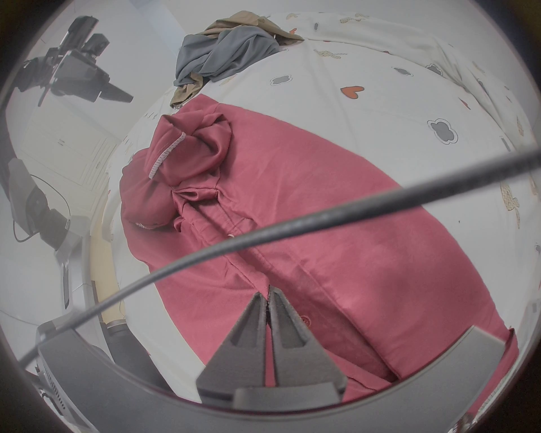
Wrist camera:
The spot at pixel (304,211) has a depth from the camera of 11 centimetres.
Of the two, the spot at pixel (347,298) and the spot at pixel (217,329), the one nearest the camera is the spot at pixel (347,298).
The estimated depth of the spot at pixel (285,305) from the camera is 7 centimetres.
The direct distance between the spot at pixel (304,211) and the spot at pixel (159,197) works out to 16 centimetres.
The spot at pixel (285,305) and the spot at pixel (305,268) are 3 centimetres apart.
